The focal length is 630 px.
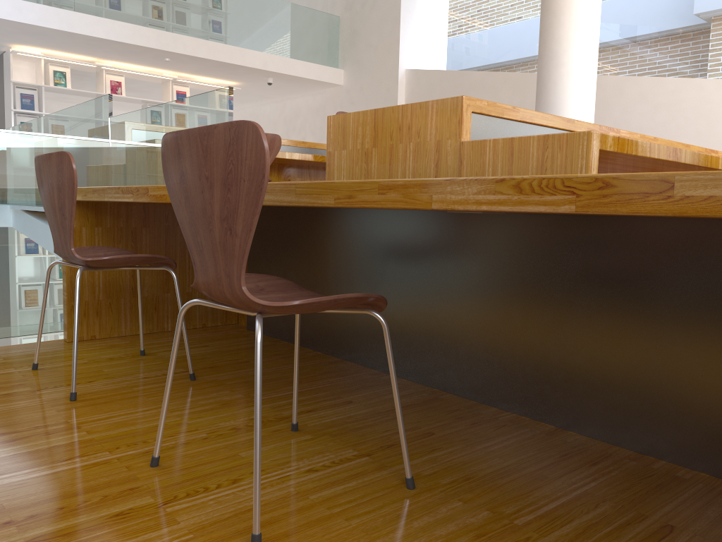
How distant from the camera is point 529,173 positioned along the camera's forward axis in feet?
6.36

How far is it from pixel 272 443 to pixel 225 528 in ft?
1.31

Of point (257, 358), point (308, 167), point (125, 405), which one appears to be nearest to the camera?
point (257, 358)

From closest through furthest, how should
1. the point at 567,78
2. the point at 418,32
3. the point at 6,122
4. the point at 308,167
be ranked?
the point at 567,78, the point at 308,167, the point at 6,122, the point at 418,32

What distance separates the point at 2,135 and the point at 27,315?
2.23 feet

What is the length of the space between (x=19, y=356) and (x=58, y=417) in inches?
30.1

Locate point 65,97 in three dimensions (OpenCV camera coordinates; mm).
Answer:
(-5100, -2997, 10781)

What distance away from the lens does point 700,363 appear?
1368mm

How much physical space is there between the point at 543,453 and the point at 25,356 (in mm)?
1804

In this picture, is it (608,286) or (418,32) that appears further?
(418,32)

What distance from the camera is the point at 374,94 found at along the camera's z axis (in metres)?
8.56

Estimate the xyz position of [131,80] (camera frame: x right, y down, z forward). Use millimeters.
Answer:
(-3349, -2783, 9123)

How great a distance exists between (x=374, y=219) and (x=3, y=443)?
126 cm

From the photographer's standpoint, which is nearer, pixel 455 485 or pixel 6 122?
pixel 455 485

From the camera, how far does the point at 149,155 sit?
2.70 meters

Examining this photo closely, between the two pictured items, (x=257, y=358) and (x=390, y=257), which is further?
(x=390, y=257)

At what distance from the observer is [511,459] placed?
142 centimetres

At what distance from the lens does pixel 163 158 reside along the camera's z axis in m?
1.25

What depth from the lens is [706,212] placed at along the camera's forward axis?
2.20 feet

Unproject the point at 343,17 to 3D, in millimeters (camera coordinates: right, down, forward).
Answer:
(-248, -3630, 8979)

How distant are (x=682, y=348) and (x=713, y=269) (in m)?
0.19

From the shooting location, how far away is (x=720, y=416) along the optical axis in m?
1.34

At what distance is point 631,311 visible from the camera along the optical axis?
1481 mm
